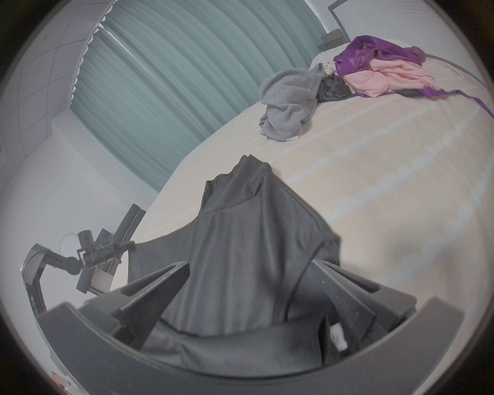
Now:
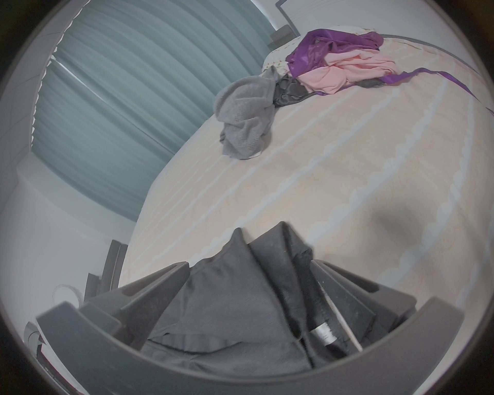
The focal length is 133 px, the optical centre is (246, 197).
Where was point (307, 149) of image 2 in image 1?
[344, 138]
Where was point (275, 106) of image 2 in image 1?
[318, 101]
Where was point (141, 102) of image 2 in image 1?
[186, 81]
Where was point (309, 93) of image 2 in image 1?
[352, 94]
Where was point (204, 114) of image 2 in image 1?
[245, 103]
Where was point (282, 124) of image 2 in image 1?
[323, 116]
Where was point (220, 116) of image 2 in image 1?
[265, 98]
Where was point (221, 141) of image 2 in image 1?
[261, 125]
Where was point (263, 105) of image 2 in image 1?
[306, 96]
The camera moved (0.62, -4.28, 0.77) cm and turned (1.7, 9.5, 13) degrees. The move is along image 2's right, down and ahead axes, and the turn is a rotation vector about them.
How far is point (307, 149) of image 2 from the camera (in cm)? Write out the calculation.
In image 1: (344, 138)
Lens distortion: too large to triangulate
Estimated depth ≈ 18.6 cm
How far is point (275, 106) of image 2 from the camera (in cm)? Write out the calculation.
In image 1: (318, 101)
Lens distortion: too large to triangulate
Estimated depth ≈ 31.7 cm
